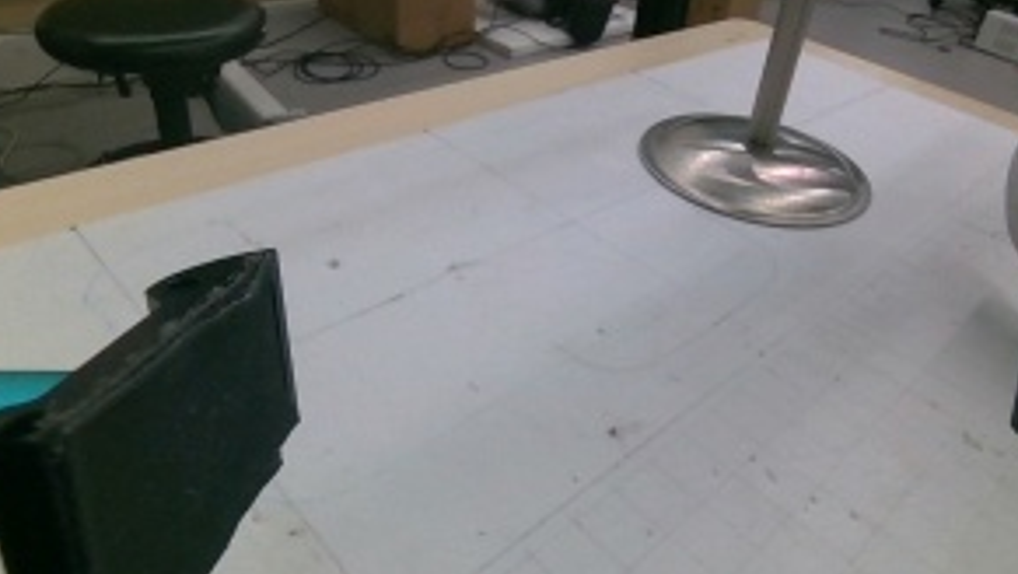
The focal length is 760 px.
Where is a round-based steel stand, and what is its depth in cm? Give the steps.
Position in the image: (781, 183)
Edge pixels: (641, 141), (868, 202)
Apparent size = sqrt((868 - 641)**2 + (202 - 141)**2) = 235 px
True size ~ 14.6 cm
Distance = focal length * true size / apparent size = 760 * 14.6 / 235 = 47.2 cm
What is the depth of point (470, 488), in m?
0.258
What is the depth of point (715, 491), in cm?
26.9
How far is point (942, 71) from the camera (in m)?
3.044
